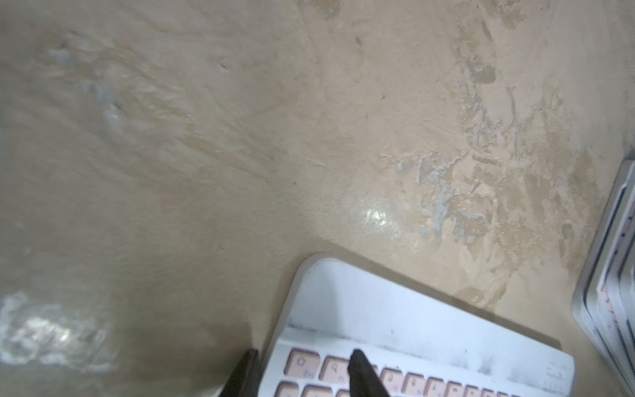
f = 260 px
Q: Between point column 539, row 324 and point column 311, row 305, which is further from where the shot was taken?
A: point column 539, row 324
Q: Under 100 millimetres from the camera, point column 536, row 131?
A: nope
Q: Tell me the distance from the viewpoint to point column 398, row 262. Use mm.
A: 123 millimetres
